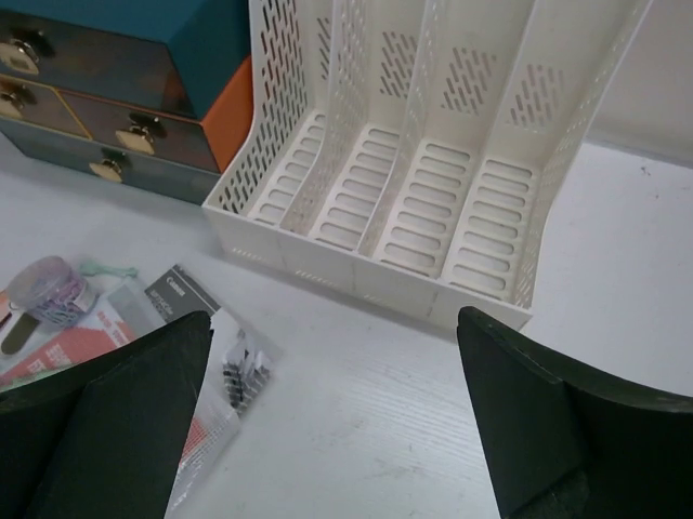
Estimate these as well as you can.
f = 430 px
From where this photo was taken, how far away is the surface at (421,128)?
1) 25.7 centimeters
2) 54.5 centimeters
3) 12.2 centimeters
2
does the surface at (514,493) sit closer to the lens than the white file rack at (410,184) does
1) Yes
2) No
1
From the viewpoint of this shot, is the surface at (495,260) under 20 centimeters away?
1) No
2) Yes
1
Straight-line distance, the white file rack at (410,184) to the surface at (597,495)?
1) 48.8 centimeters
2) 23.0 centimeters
1
